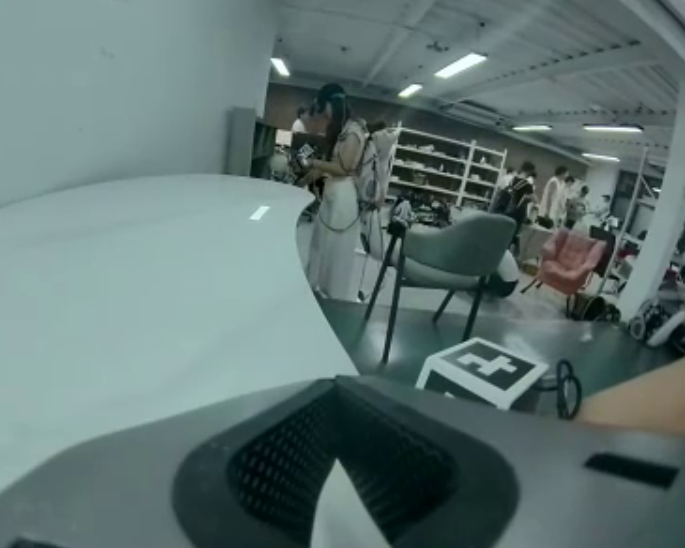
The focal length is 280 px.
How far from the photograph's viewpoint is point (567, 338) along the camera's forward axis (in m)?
1.84

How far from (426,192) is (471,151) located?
102.8 centimetres

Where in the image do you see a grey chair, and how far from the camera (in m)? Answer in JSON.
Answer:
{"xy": [458, 252], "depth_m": 1.065}

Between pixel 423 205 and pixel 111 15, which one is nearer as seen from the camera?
pixel 111 15

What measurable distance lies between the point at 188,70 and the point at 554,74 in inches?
159.73

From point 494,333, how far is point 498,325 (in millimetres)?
137

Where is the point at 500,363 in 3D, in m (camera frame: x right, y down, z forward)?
(0.109, 0.064, 0.183)

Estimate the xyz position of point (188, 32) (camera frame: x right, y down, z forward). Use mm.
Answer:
(-545, -843, 707)

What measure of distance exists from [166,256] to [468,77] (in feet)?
16.72

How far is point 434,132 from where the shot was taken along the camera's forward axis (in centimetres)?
425.9

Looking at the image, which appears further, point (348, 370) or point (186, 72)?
point (186, 72)

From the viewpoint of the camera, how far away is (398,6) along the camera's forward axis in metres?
2.20

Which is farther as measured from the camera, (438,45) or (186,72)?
(438,45)

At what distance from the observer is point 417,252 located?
45.37 inches

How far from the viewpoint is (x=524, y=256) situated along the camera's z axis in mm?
3757

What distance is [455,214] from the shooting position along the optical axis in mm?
4158

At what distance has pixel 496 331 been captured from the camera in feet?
5.85

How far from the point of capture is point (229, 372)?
190 millimetres
